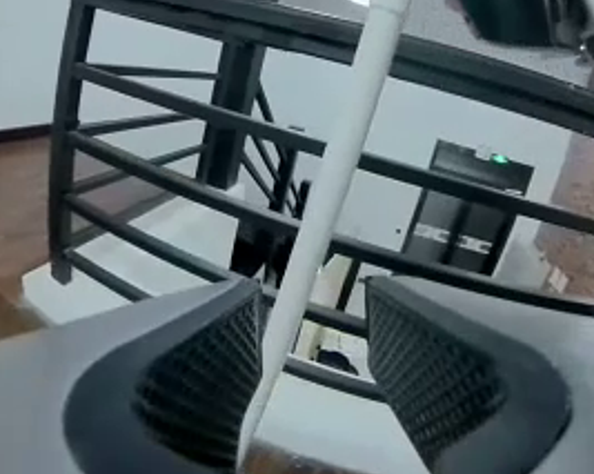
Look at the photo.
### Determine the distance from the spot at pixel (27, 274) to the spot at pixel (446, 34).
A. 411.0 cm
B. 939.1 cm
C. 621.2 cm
C.

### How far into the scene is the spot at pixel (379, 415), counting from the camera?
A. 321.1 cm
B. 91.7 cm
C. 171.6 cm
B.

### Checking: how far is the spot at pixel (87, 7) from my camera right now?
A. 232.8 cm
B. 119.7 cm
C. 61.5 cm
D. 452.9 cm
C.

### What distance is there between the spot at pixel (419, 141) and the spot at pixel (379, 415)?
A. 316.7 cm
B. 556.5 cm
B.

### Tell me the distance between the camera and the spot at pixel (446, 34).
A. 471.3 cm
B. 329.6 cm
A.

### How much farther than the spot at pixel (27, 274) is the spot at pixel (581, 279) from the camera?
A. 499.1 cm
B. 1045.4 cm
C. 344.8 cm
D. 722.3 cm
C.

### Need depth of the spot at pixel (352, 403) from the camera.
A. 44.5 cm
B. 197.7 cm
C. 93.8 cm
C.

